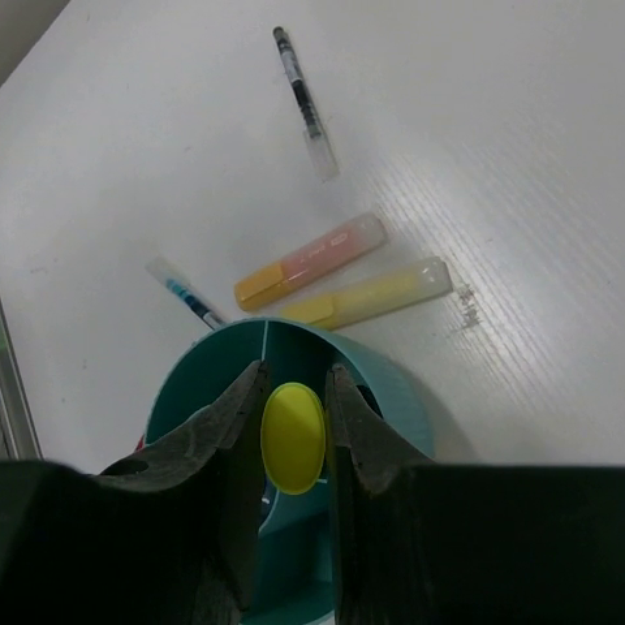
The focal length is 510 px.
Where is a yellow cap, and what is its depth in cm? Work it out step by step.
Location: (267, 285)
Edge pixels: (254, 274), (269, 304)
Span in the image = sqrt((269 - 254)^2 + (304 - 274)^2) = 34 px
True span ≈ 2.4 cm
Depth = focal length * true span / span in the image = 510 * 2.4 / 34 = 36.0 cm
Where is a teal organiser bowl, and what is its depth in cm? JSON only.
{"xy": [296, 593], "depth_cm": 26.9}
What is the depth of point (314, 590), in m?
0.274
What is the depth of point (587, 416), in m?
0.269
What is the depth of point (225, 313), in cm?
39.1
